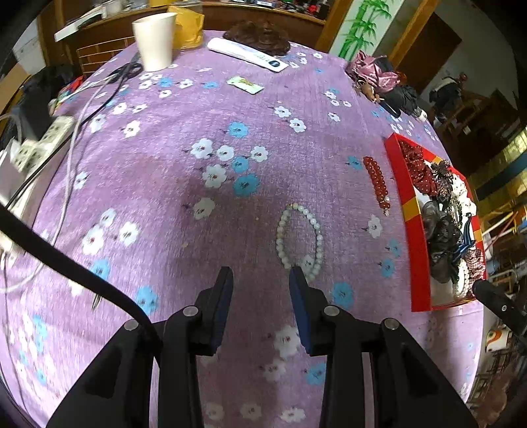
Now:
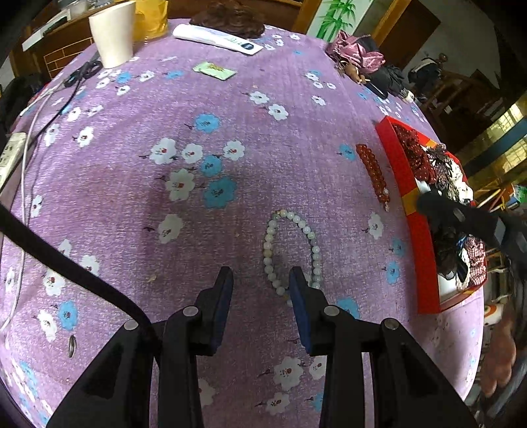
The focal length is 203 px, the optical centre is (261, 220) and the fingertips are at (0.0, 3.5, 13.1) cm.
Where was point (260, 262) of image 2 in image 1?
[273, 242]
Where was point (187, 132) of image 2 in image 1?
[222, 136]
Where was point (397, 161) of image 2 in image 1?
[400, 173]
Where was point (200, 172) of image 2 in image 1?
[231, 168]
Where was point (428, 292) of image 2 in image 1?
[421, 292]
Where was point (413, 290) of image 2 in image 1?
[407, 287]
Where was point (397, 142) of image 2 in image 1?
[401, 156]
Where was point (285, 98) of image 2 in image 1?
[305, 113]
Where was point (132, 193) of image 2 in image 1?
[174, 178]
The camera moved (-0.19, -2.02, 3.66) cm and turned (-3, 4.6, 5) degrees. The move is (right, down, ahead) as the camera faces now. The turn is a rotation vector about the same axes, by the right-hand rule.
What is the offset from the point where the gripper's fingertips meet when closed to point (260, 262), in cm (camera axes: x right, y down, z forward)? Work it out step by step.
Match in image 1: (273, 242)
Lens distortion: small
Without the rotation = (273, 242) rotated by (3, -4.6, -5) degrees = (258, 231)
Parallax in y = 231 - 262 = -31 px
Pixels from centre = 231 - 220 = 11 px
Depth = (focal length × move down - pixels from centre × move ahead) / parallax = (203 × (-2.02) - 11 × 3.66) / (-31) = (-410.06 - 40.26) / (-31) = -450.32 / (-31) = 14.5 cm
Right of the camera = (x - centre x) × depth / focal length = (260 - 261) × 14.5 / 203 = -0.1 cm
Down from the camera = (y - centre y) × depth / focal length = (262 - 220) × 14.5 / 203 = 3.0 cm
From the fingertips = (right, down, depth) - fingertips = (-0.1, 3.0, 14.5) - (0.0, 3.5, 13.1) = (-0.1, -0.5, 1.4) cm
Between the fingers? no
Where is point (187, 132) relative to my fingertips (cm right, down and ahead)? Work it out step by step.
Match in image 1: (222, 136)
Lens distortion: too large to triangulate
Depth by eye ≈ 16.1 cm
Right of the camera ≈ -6.6 cm
Down from the camera ≈ -7.9 cm
From the fingertips = (right, down, depth) - fingertips = (-6.6, -7.9, 16.1) - (0.0, 3.5, 13.1) = (-6.6, -11.4, 3.0) cm
Between the fingers? no
